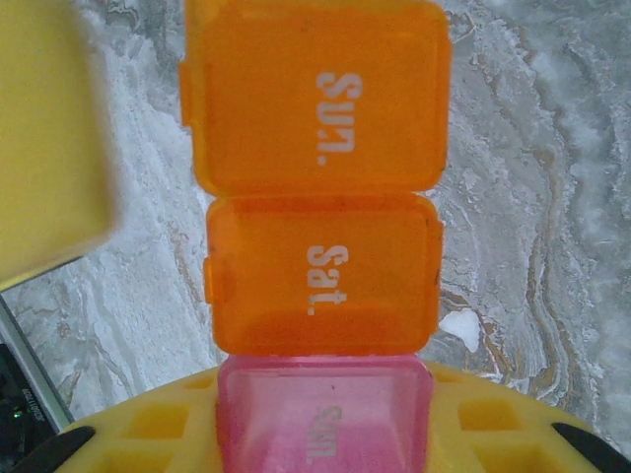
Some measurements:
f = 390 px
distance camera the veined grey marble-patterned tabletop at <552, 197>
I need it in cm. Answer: 17.9 cm.
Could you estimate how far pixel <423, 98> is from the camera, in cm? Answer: 6.0 cm.
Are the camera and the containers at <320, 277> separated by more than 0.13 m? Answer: No.
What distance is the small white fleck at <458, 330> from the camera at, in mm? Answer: 196 mm.
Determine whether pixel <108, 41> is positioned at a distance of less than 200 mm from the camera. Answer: No.
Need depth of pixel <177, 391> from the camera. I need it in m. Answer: 0.076 m.
